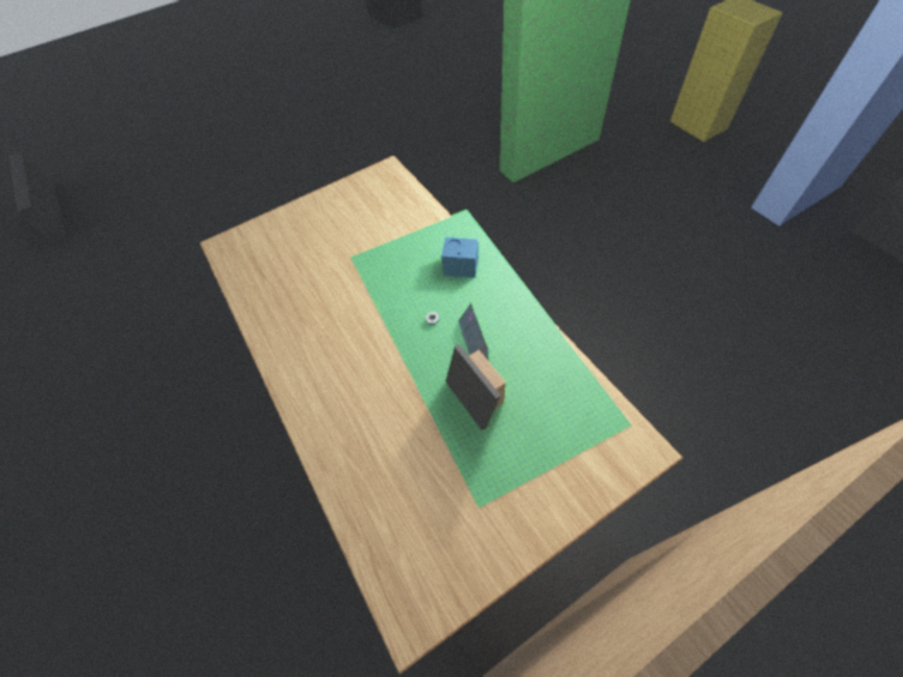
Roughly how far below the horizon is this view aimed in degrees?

57°

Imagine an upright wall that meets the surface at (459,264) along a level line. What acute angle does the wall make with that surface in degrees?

2°

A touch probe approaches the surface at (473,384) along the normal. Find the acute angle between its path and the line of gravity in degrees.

73°

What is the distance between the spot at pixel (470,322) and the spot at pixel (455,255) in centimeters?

16 centimetres

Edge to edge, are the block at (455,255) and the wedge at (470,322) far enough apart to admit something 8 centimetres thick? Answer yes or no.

Yes

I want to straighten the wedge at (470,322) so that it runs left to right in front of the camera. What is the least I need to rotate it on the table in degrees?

75°

